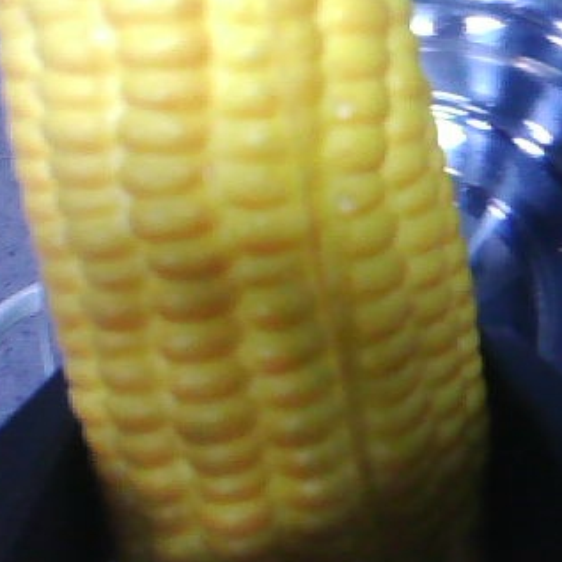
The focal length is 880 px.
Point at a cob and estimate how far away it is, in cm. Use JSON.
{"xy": [240, 213], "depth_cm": 8.1}
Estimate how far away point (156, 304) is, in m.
0.083
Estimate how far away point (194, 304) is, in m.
0.083
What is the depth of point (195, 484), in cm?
8.8
